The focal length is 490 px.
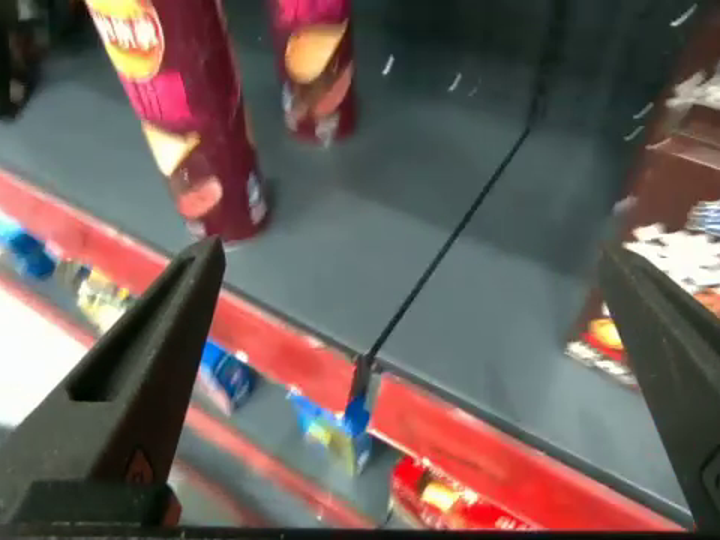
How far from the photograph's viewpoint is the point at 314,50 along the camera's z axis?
37.4 cm

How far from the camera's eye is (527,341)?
29.2 centimetres

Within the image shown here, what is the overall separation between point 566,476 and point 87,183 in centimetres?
41.1

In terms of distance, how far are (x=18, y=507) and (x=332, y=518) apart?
0.62 m

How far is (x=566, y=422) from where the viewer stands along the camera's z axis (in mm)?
258

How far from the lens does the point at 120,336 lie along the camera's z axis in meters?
0.09

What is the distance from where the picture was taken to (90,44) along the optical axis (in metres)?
0.58

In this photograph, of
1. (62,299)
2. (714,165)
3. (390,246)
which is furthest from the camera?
(62,299)

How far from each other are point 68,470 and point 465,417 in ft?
0.76

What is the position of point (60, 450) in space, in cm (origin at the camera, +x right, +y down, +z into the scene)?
(-4.1, 2.5, 6.8)

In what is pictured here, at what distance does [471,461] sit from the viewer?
268 mm

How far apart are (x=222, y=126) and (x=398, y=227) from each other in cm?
13.9

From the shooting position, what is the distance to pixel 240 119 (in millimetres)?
310

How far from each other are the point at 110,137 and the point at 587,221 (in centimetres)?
41.7

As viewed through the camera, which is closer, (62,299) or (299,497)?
(299,497)

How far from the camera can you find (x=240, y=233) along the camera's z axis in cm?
35.9

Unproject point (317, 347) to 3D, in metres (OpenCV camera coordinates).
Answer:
(-0.027, 0.048, 0.305)

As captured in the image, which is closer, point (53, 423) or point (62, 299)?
point (53, 423)

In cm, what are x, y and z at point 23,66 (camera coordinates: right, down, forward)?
(-35.1, -21.3, 52.1)

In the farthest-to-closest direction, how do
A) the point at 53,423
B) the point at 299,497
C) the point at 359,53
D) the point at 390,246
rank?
the point at 299,497, the point at 359,53, the point at 390,246, the point at 53,423

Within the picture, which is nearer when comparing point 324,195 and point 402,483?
point 324,195

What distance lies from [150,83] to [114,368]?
0.735ft

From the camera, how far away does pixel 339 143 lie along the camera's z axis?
0.43 meters
